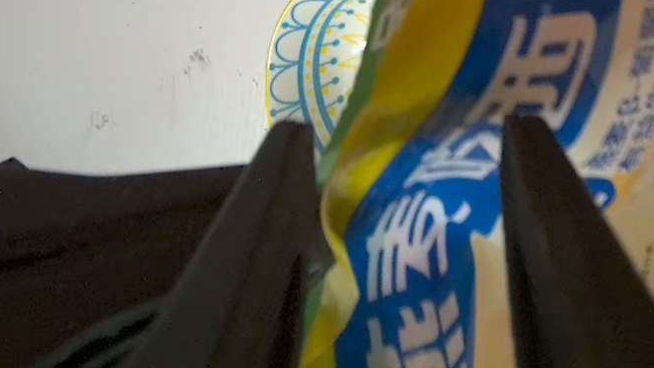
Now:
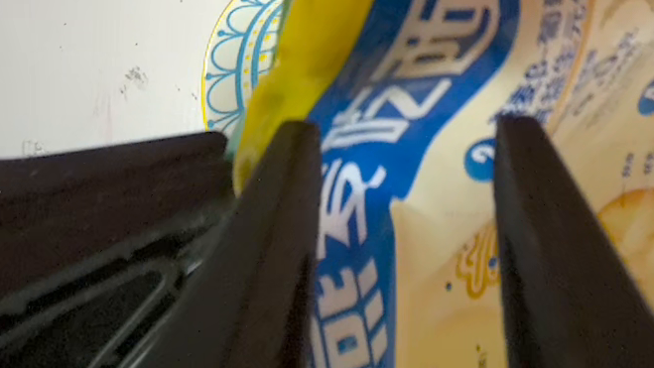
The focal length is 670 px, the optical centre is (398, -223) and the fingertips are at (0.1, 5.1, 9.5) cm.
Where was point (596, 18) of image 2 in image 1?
out of view
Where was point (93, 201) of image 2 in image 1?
[181, 227]
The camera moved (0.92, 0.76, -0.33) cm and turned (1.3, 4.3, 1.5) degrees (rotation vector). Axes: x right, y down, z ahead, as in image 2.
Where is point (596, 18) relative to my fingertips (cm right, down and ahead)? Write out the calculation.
Same point in image 1: out of view, so can't triangulate
Depth: about 12.5 cm
Right of the camera: about 3.7 cm
Down from the camera: about 4.2 cm
From the fingertips = (right, down, depth) - fingertips = (3.7, 4.2, 12.5) - (0.1, 5.1, 9.5) = (3.6, -0.9, 3.0) cm
Would closing now pinch that exact spot? no
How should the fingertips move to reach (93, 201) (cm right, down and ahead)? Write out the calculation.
Same point in image 1: (181, 227)
Lens distortion: small
With the camera's turn undone = (181, 227) rotated by (-1.3, -4.3, -1.5) degrees = (133, 269)
Parallax in y = 269 - 201 = 68 px
Pixels from centre = 269 - (-223) = 492 px
Depth = (focal length * move down - pixels from centre * move ahead) / parallax = (670 * 0.76 - 492 * (-0.33)) / 68 = (509.2 - (-162.36)) / 68 = 671.56 / 68 = 9.9 cm
Right of the camera: about -4.5 cm
Down from the camera: about 5.8 cm
From the fingertips = (right, down, depth) - fingertips = (-4.5, 5.8, 9.9) - (0.1, 5.1, 9.5) = (-4.6, 0.7, 0.4) cm
Would closing now pinch that exact spot? maybe
